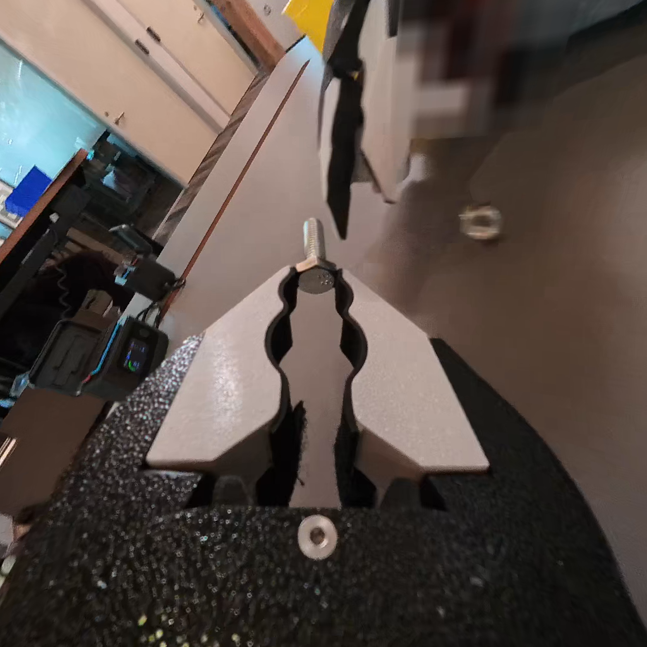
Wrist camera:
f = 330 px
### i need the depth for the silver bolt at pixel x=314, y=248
146 mm

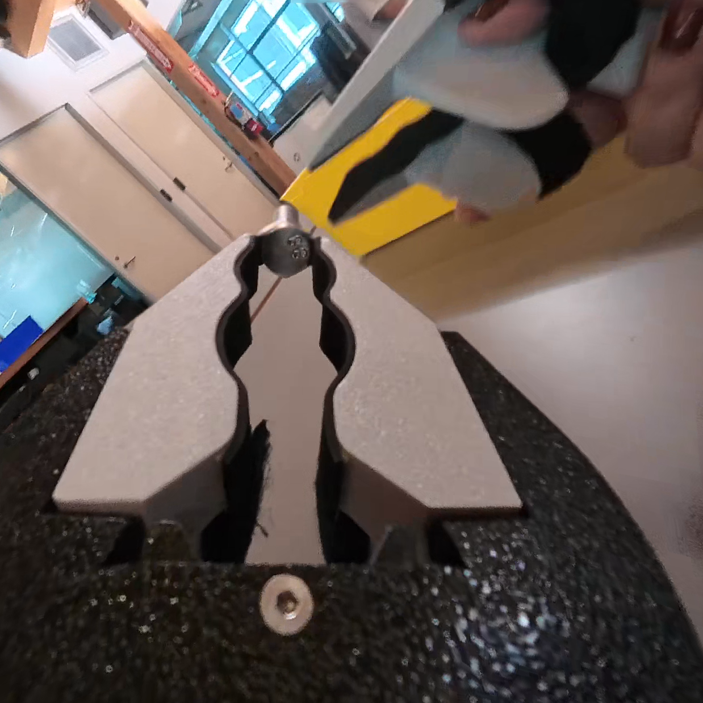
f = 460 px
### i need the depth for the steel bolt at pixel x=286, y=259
137 mm

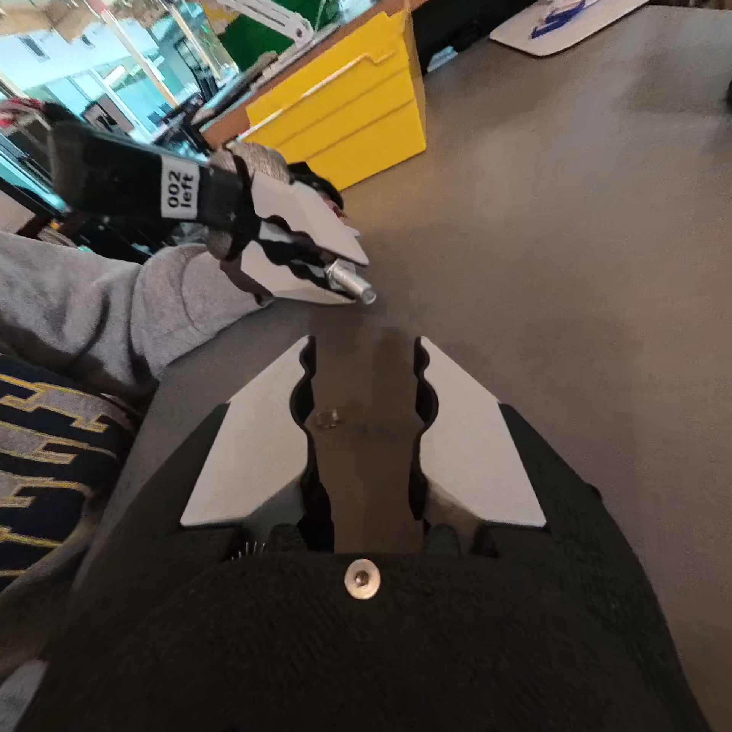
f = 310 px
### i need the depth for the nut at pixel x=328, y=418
198 mm

